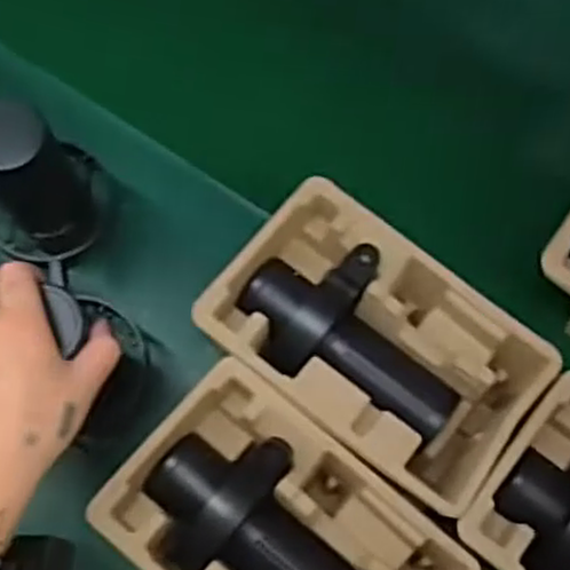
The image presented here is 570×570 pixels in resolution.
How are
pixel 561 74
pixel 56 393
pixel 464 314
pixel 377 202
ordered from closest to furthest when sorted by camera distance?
pixel 56 393 → pixel 464 314 → pixel 561 74 → pixel 377 202

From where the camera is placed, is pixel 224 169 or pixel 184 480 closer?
pixel 184 480

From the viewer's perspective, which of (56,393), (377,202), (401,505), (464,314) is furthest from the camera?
(377,202)

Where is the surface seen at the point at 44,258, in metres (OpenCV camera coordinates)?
(-0.177, -0.019, 0.630)

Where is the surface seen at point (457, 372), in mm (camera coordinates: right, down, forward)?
(122, 62, 585)

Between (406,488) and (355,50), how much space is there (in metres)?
0.551

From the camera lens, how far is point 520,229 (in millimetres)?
839

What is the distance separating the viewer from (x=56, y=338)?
502 mm

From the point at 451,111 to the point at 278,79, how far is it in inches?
7.88

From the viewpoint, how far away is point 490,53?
864 mm

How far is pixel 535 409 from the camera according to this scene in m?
0.562

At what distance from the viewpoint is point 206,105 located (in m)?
0.976

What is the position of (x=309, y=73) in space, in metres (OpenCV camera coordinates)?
(0.028, -0.232, 0.955)

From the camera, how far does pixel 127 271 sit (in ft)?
2.275

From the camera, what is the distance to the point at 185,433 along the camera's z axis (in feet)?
1.909

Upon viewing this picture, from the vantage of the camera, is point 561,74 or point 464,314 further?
point 561,74

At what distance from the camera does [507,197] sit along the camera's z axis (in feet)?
2.801

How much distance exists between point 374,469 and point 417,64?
512mm

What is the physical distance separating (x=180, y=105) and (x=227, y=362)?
18.93 inches

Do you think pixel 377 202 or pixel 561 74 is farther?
pixel 377 202

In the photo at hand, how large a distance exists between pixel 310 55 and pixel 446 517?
0.582m

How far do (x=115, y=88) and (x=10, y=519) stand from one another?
0.625 meters

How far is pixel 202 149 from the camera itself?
980 mm
